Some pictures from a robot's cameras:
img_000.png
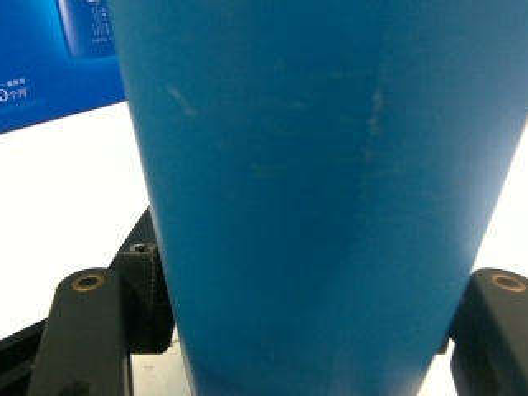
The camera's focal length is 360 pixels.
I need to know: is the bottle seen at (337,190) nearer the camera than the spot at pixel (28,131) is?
Yes.
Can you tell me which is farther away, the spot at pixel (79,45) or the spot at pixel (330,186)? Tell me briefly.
The spot at pixel (79,45) is the farther one.
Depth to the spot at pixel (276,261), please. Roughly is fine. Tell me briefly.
Close to 0.05 meters.
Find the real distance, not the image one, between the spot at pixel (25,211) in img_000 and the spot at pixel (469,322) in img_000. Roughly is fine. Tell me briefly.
0.23 meters or so.
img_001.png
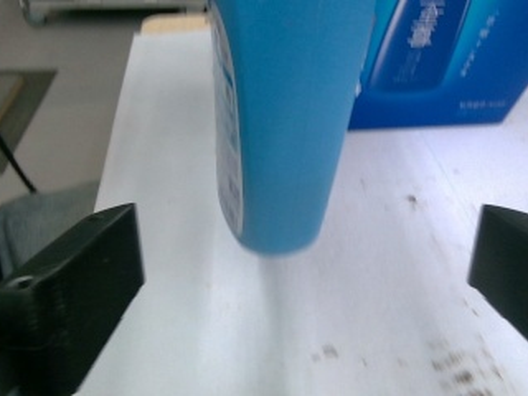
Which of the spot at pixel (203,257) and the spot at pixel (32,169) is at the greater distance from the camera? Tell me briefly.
Probably the spot at pixel (32,169).
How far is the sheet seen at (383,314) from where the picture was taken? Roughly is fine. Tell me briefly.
That's 0.23 meters.
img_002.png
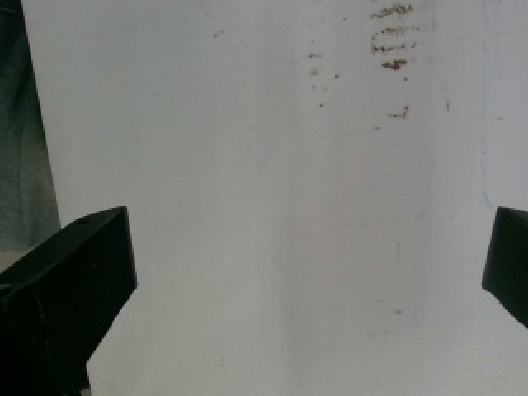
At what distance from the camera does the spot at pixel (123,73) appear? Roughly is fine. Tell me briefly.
0.24 meters, roughly.
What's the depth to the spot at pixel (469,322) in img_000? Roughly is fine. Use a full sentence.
The camera is 0.07 meters from the spot at pixel (469,322) in img_000.
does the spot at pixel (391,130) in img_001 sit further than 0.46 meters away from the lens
No.
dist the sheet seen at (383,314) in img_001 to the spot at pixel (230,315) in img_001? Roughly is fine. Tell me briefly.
~0.10 meters
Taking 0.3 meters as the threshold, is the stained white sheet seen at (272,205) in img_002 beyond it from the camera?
No.
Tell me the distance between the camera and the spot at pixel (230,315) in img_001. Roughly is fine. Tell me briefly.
Looks like 0.23 meters.
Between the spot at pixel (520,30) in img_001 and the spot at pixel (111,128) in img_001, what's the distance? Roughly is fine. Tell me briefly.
Best guess: 1.28 meters.
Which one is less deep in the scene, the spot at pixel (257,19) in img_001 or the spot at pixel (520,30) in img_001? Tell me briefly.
The spot at pixel (257,19) in img_001 is closest.
